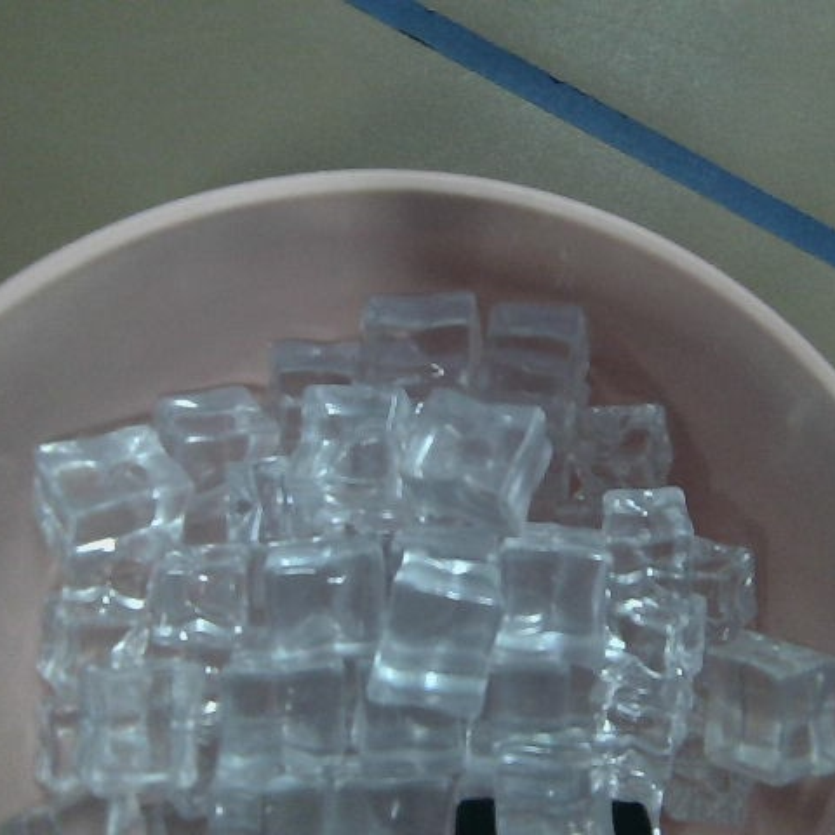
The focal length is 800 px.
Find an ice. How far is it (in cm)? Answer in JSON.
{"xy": [771, 722], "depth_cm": 17.0}
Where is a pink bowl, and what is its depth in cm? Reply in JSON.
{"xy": [169, 300], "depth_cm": 14.5}
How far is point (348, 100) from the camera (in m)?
0.223
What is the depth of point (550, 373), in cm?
16.9
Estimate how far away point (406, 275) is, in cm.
16.1
